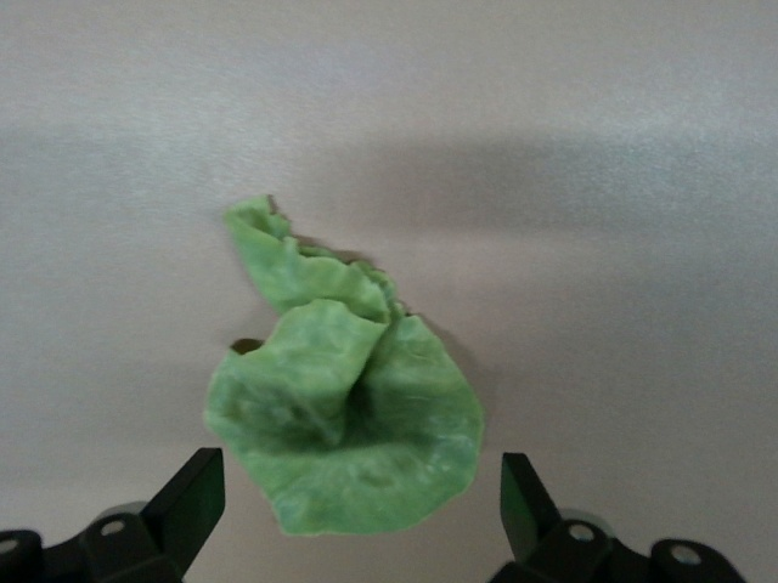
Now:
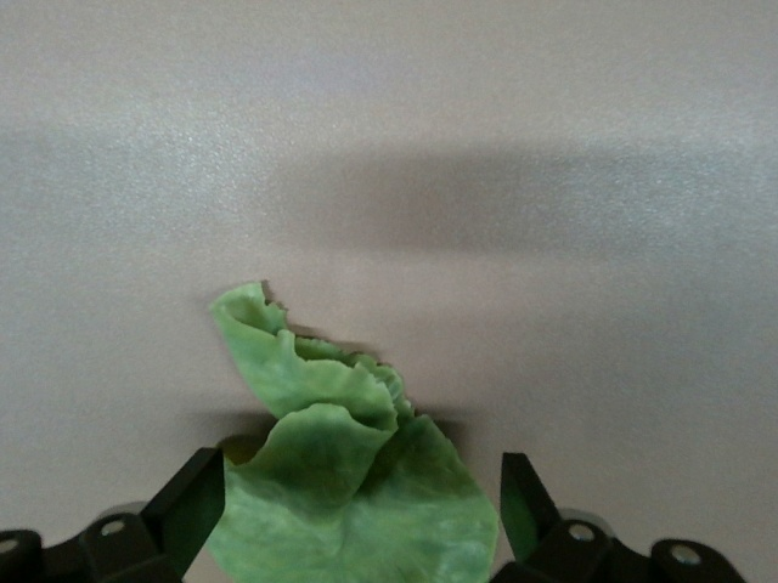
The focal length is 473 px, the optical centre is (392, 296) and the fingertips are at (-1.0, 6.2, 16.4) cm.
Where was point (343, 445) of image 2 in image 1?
[341, 336]
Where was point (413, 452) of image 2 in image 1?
[405, 347]
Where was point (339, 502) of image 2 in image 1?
[339, 389]
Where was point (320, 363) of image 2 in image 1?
[319, 260]
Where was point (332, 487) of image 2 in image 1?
[333, 376]
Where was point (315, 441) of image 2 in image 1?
[317, 332]
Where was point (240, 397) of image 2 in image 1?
[250, 308]
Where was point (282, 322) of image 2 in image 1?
[286, 231]
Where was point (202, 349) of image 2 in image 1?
[215, 258]
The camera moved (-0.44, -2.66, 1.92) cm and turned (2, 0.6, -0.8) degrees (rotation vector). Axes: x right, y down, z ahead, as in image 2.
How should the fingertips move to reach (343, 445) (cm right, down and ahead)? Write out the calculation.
In image 1: (341, 336)
Lens distortion: small
With the camera's turn undone = (341, 336) rotated by (-2, -0.6, 0.8) degrees = (335, 352)
Parallax in y = 352 − 445 = -93 px
Pixels from centre = 352 − 296 = 56 px
Depth = (focal length × move down − pixels from centre × move ahead) / parallax = (473 × (-2.66) − 56 × 1.92) / (-93) = (-1258.18 − 107.52) / (-93) = -1365.7 / (-93) = 14.7 cm
Right of the camera = (x − centre x) × depth / focal length = (343 − 392) × 14.7 / 473 = -1.5 cm
Down from the camera = (y − centre y) × depth / focal length = (445 − 296) × 14.7 / 473 = 4.6 cm
From the fingertips = (right, down, depth) − fingertips = (-1.5, 4.6, 14.7) − (-1.0, 6.2, 16.4) = (-0.5, -1.6, -1.7) cm
If I closed now, would that point be between the fingertips? maybe
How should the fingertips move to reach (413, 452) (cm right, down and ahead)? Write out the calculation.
In image 1: (405, 347)
Lens distortion: small
With the camera's turn undone = (405, 347) rotated by (-2, -0.6, 0.8) degrees = (399, 364)
Parallax in y = 364 − 452 = -88 px
Pixels from centre = 364 − 296 = 68 px
Depth = (focal length × move down − pixels from centre × move ahead) / parallax = (473 × (-2.66) − 68 × 1.92) / (-88) = (-1258.18 − 130.56) / (-88) = -1388.74 / (-88) = 15.8 cm
Right of the camera = (x − centre x) × depth / focal length = (413 − 392) × 15.8 / 473 = 0.7 cm
Down from the camera = (y − centre y) × depth / focal length = (452 − 296) × 15.8 / 473 = 5.2 cm
From the fingertips = (right, down, depth) − fingertips = (0.7, 5.2, 15.8) − (-1.0, 6.2, 16.4) = (1.7, -1.0, -0.6) cm
If I closed now, would that point be between the fingertips? maybe
